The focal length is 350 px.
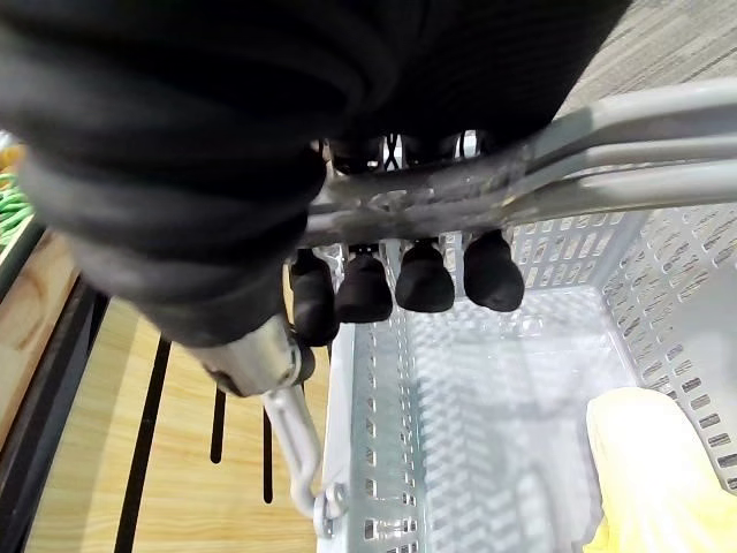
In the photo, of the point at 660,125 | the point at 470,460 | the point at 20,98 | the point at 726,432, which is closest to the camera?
the point at 20,98

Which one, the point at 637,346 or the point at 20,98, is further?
the point at 637,346

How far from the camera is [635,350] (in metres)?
0.315

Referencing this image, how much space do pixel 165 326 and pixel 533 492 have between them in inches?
12.77

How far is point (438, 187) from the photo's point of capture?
0.094 m

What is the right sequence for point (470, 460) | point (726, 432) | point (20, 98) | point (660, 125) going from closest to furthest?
point (20, 98) < point (660, 125) < point (726, 432) < point (470, 460)

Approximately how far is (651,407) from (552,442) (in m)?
0.081

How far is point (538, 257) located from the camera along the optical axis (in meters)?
0.330

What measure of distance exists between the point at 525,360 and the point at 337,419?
0.228m

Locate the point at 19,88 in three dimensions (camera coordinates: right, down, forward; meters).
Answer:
(-0.039, -0.023, 0.038)

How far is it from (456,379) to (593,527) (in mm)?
148

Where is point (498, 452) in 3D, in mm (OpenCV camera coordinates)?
(121, 142, 305)

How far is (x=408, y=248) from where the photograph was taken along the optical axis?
12.7cm

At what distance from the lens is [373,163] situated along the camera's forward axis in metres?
0.101

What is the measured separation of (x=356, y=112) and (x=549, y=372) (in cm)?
34.7

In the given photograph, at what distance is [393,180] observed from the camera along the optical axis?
97mm

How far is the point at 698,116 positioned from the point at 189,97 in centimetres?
10.0

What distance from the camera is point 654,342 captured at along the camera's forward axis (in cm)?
29.0

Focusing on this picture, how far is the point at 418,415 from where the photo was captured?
327 mm

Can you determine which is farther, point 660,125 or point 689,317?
point 689,317

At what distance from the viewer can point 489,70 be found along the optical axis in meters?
0.064

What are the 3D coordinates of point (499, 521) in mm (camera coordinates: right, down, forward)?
(111, 185, 278)

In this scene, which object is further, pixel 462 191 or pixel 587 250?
pixel 587 250
